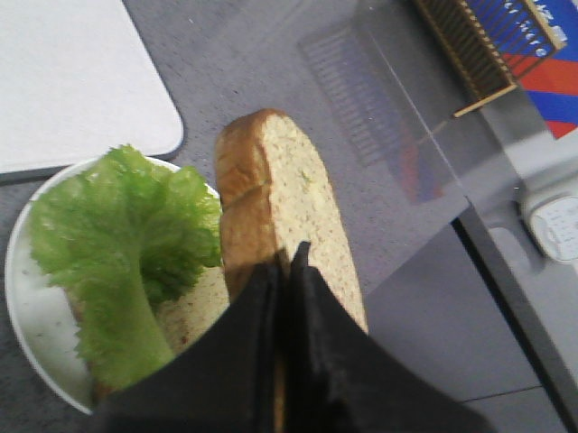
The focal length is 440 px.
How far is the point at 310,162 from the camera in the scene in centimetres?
17.4

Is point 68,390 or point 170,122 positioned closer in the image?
point 68,390

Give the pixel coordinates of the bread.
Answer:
[289,199]

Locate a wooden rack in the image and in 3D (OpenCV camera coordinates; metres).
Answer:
(470,46), at (0.509, -0.424, 1.261)

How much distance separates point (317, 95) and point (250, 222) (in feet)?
1.797

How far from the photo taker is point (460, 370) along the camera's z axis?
2.548ft

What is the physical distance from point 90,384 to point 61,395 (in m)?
0.021

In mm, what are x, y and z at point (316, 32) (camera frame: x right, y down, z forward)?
(46, -285, 770)

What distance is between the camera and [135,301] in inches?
9.86

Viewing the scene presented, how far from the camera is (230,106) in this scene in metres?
0.483

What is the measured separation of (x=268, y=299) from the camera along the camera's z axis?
103 mm

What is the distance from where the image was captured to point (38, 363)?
227 millimetres

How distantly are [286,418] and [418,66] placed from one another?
3.959 ft

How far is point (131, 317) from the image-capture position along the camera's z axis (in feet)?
0.808

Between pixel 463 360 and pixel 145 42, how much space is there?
732 millimetres

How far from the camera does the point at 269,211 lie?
0.131 meters

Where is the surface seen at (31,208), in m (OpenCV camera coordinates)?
(-0.148, 0.007, 0.255)

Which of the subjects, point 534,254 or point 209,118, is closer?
point 209,118

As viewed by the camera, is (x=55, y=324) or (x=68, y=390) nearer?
(x=68, y=390)
